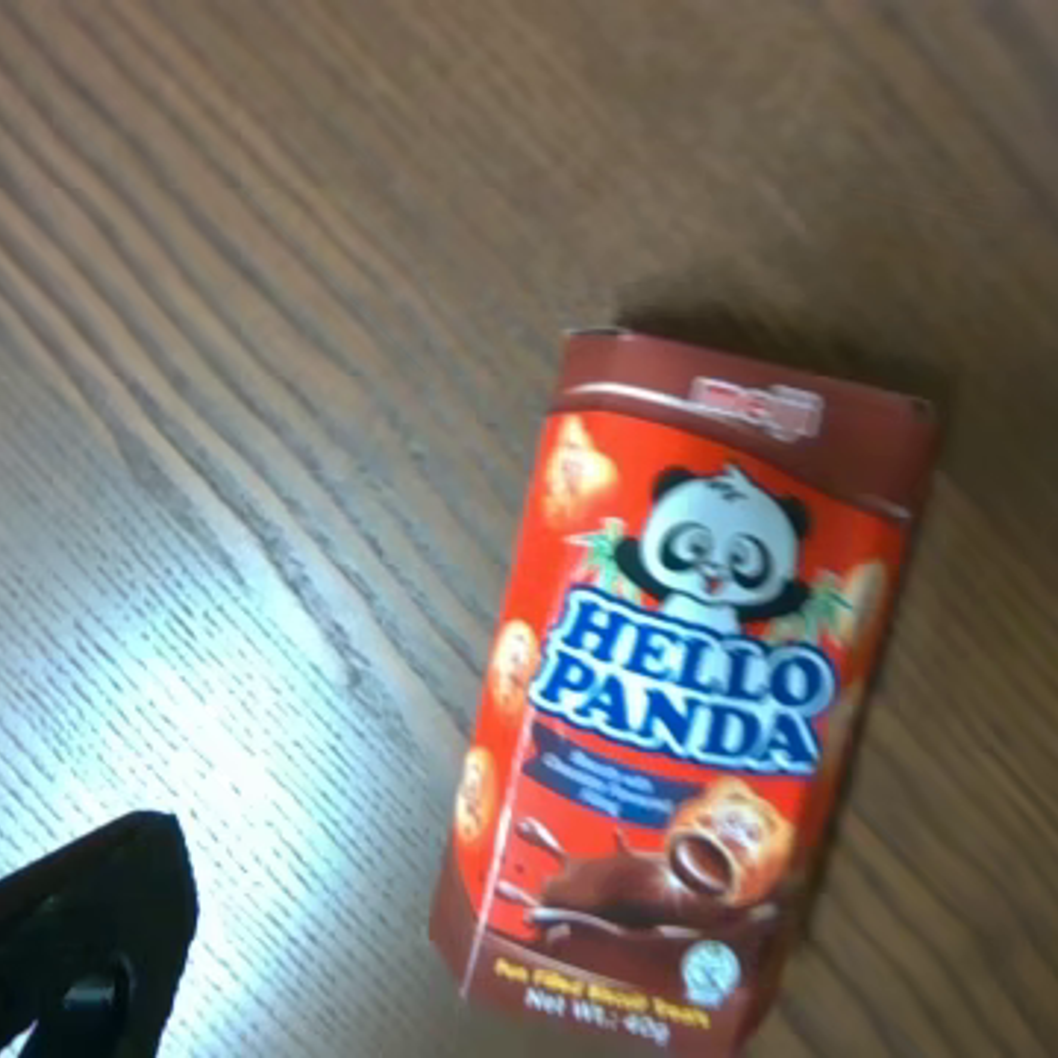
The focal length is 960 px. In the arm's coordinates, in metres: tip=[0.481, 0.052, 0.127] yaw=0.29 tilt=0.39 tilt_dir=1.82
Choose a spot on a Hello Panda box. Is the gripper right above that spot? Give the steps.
Hello Panda box: at (730, 480)
Going straight down, the gripper lands at: (610, 670)
Error right in the picture ≈ 0.024 m
Error up in the picture ≈ 0.038 m
Picture right, in the arm's axes = (cos(yaw), sin(yaw)) = (cos(0.29), sin(0.29)) = (0.958, 0.286)
Picture up, in the arm's axes = (-sin(yaw), cos(yaw)) = (-0.286, 0.958)
Move = error right × picture right + error up × picture up = 0.024 × (0.958, 0.286) + 0.038 × (-0.286, 0.958) = (0.012, 0.043) m
Target = tip + move = (0.481, 0.052) + (0.012, 0.043) = (0.493, 0.095) m
Distance to move = √(0.012² + 0.043²) = 0.045 m
Lined up (within 0.02 m)? 0.045 ≥ 0.02, so no
